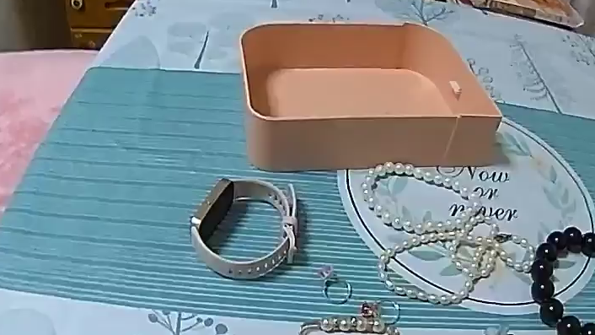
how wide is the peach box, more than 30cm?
No.
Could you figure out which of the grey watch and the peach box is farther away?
The peach box.
